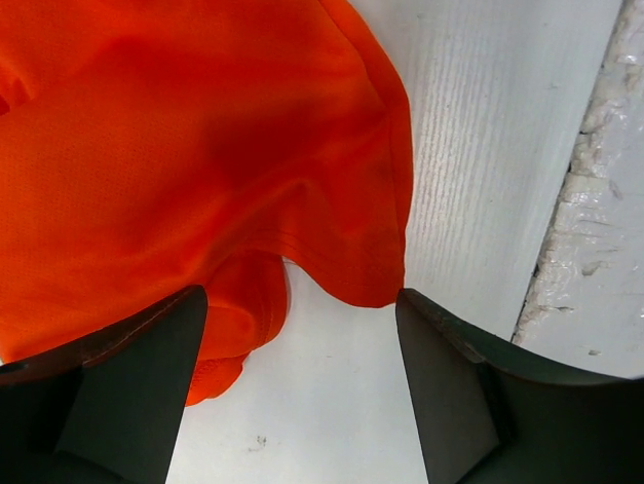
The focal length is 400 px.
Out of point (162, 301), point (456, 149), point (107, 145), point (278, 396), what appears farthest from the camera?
point (278, 396)

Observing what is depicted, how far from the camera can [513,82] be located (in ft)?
0.582

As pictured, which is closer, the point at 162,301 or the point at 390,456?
the point at 162,301

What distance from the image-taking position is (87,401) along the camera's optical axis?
73 millimetres

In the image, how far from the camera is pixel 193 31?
154 mm

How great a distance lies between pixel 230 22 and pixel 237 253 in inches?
3.92

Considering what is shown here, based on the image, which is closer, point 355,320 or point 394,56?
point 394,56

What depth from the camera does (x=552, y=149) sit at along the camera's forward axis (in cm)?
18.7

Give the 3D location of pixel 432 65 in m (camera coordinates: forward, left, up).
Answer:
(0.177, -0.048, 0.077)

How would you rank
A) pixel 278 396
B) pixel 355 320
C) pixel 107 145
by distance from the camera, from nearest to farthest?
pixel 107 145 → pixel 355 320 → pixel 278 396

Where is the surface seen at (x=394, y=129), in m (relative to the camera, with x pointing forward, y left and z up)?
(0.168, -0.030, 0.046)

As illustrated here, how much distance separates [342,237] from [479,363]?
0.336ft

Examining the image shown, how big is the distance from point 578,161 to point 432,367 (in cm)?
14.2

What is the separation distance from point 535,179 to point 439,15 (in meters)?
0.087

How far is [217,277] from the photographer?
0.193 m

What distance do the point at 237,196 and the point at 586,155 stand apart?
160 mm

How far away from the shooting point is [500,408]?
6.7 centimetres

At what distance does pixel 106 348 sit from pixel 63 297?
0.092 m

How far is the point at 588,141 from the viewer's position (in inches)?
7.26

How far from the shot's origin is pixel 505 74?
0.176 metres

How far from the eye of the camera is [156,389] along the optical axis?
10.5 cm

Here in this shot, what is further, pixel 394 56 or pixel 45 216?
pixel 394 56

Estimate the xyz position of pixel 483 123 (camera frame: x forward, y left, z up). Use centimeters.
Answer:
(18.4, -7.4, 5.4)
